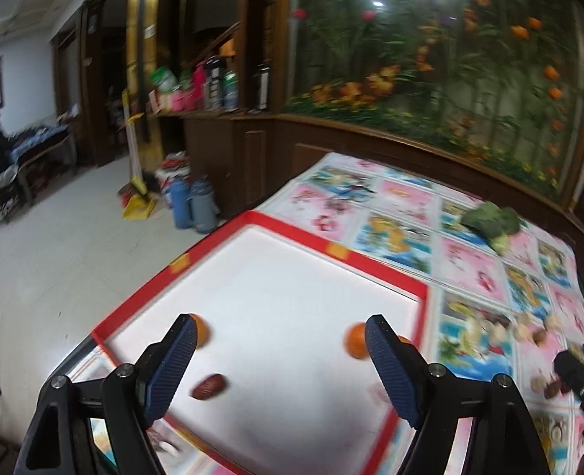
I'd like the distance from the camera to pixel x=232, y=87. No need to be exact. Estimated at 56 inches.
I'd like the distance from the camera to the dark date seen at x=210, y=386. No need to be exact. Estimated at 7 inches.
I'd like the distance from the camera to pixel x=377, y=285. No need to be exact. Estimated at 12 inches.
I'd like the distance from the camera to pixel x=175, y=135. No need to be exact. Estimated at 71 inches.
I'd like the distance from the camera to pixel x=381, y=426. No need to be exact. Estimated at 6 inches.
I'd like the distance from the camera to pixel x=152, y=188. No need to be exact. Estimated at 76 inches.
